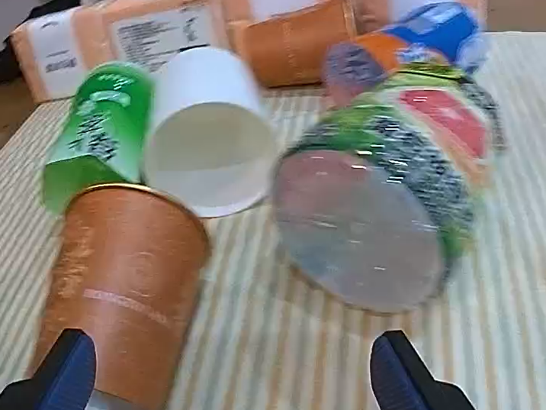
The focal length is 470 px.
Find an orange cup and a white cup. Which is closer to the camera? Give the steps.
Orange cup: pixel (126, 286), depth ~ 17.0 cm
White cup: pixel (210, 133), depth ~ 24.1 cm
Compare the depths: 17.0 < 24.1
Closer: orange cup
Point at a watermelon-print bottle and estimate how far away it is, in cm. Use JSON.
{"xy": [382, 187], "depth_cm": 15.4}
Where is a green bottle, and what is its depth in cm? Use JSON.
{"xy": [96, 133], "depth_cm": 26.2}
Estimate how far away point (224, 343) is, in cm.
20.8
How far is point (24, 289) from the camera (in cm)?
26.0
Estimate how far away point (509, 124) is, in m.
0.280
